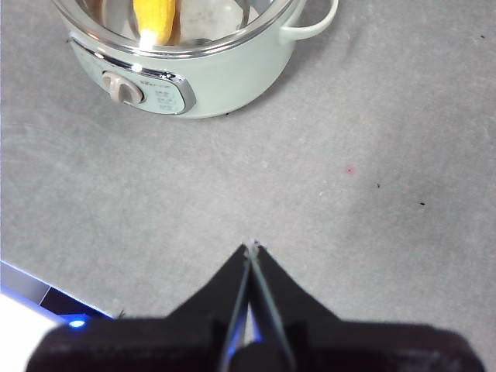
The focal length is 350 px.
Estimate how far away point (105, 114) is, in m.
0.41
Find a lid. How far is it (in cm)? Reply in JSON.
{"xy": [194, 23], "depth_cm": 40.0}
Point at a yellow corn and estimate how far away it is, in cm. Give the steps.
Location: (153, 22)
Edge pixels: (136, 24), (173, 24)
Apparent size = 173 - 136 = 37 px
Physical size ≈ 3.6 cm
Depth = focal length × physical size / apparent size = 350 × 3.6 / 37 = 34.1 cm
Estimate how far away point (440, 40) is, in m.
0.45
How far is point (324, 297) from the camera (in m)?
0.37
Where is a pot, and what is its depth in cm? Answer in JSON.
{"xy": [218, 74], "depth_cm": 31.5}
